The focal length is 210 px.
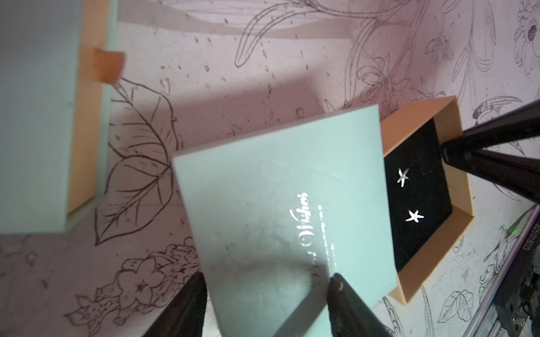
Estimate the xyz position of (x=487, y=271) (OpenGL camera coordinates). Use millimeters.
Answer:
(244, -109, -245)

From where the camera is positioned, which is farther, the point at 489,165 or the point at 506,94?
the point at 506,94

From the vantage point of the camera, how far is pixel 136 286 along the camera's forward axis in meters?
0.098

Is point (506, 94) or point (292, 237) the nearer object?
point (292, 237)

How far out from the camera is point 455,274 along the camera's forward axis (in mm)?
217

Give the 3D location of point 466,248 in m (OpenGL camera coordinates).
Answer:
(0.201, -0.076, -0.222)

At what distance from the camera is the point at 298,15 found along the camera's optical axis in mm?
119

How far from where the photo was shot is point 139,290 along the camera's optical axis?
0.098 m

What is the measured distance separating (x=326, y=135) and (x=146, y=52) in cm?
8.4

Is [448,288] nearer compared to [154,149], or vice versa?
[154,149]

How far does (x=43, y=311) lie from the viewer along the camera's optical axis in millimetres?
84

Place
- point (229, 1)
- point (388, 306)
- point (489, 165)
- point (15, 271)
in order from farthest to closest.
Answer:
point (388, 306) > point (489, 165) > point (229, 1) > point (15, 271)

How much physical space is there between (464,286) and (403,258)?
0.485 feet

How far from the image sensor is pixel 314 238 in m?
0.093

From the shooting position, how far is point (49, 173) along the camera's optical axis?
0.054 metres

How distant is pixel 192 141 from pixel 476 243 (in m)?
0.298

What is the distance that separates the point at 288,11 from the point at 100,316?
166 mm

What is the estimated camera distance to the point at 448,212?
0.165 meters

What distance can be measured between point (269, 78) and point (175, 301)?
10.4 centimetres

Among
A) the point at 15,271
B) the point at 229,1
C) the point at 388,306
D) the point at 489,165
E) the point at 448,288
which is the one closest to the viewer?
the point at 15,271

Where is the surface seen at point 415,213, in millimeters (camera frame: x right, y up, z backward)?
(99, -28, -147)

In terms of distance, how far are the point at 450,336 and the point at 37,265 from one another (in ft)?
1.087

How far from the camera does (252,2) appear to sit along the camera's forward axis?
10.8cm
